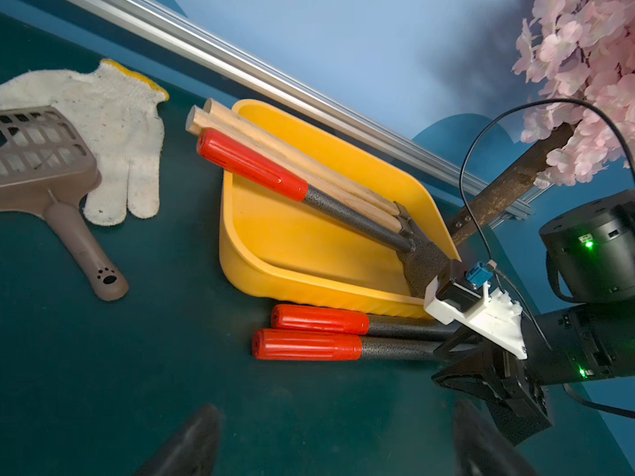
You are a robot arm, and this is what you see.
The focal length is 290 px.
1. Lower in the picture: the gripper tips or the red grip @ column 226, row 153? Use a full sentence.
The gripper tips are lower in the picture.
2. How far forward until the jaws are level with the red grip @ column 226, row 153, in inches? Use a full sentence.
Counting only the direction the gripper points, the red grip @ column 226, row 153 is ahead of the jaw tips by 7.8 in.
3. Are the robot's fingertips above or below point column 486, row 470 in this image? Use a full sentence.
In the image, the robot's fingertips are above point column 486, row 470.
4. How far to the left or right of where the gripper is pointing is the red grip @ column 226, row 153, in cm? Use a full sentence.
Compared with the fingertips, the red grip @ column 226, row 153 sits off to the side by 9.3 cm to the left.
